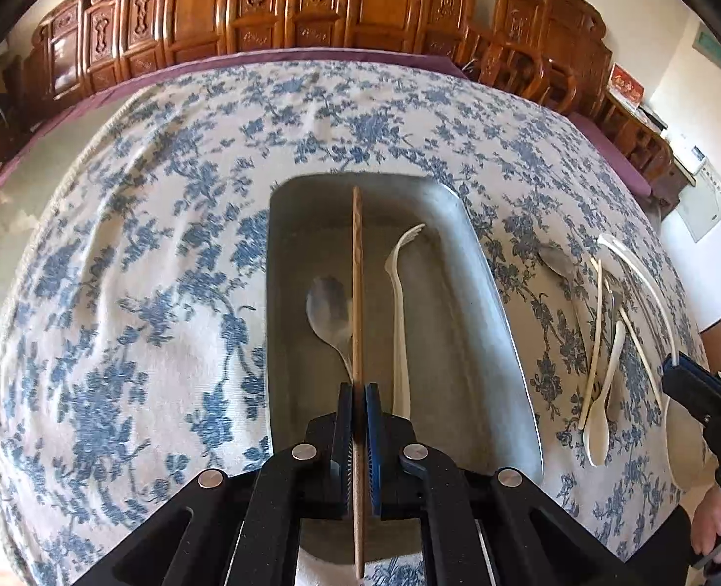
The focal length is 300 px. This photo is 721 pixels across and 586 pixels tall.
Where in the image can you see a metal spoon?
(328,310)

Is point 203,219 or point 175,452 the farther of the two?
point 203,219

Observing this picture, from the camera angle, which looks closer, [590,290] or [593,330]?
[593,330]

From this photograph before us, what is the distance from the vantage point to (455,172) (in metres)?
0.297

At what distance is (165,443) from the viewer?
0.138 metres

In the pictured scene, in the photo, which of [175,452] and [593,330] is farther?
[593,330]

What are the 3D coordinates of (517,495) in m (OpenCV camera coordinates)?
(0.039, 0.048, 0.054)

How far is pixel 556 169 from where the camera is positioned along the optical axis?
14.18 inches

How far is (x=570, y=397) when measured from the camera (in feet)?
0.607

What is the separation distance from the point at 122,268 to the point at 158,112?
31.3cm

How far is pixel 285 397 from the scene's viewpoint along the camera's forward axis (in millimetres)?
160

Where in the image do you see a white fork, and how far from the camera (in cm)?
(399, 303), 19.1 cm

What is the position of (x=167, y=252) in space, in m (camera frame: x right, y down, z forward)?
(-0.153, -0.035, 0.204)

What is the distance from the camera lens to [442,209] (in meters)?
0.204

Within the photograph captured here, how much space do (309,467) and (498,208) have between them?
0.289 meters

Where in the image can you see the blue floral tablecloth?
(114,278)

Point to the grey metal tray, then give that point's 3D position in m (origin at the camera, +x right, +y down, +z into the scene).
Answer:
(502, 327), at (0.076, 0.018, 0.148)

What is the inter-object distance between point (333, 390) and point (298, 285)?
0.244ft

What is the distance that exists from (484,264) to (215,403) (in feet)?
0.583

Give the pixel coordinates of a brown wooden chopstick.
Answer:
(357, 288)

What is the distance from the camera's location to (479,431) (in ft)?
0.545

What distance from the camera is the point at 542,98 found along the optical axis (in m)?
0.676
